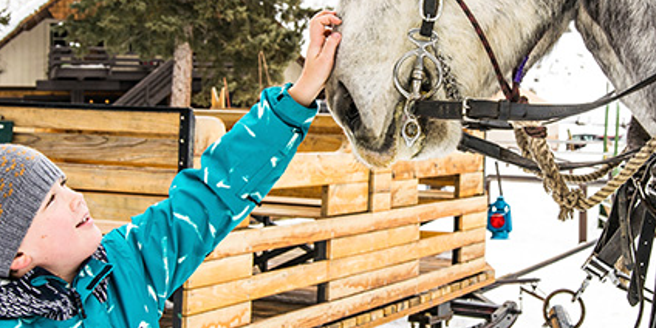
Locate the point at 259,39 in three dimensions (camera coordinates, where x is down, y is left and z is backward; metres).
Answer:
(-3.03, 1.65, -18.35)

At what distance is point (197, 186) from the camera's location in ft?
6.21

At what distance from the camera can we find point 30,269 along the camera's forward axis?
150 cm

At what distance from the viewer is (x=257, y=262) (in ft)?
17.0

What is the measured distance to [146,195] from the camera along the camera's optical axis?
3.46 metres

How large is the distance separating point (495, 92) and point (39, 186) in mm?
1007

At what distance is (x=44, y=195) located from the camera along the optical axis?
4.80ft

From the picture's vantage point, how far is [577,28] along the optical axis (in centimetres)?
180

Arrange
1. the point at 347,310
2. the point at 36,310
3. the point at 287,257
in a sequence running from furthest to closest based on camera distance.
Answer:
the point at 287,257 > the point at 347,310 > the point at 36,310

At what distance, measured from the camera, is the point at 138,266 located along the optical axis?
1783 millimetres

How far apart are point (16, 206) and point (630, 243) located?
123 cm

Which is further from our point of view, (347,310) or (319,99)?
(347,310)

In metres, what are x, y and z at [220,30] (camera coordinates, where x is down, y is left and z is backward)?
(-3.41, 2.70, -19.30)

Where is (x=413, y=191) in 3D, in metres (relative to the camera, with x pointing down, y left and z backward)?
(0.17, -0.53, -4.64)

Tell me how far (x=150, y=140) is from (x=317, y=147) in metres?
3.00

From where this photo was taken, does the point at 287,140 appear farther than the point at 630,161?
Yes

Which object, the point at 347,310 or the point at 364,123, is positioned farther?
the point at 347,310

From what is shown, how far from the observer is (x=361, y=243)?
13.9 ft

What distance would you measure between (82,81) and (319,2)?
370 inches

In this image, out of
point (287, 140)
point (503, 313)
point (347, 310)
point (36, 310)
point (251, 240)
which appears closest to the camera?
point (36, 310)

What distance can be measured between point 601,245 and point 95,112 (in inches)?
96.1

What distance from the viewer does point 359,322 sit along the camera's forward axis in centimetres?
427

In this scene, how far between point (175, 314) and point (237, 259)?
13.6 inches
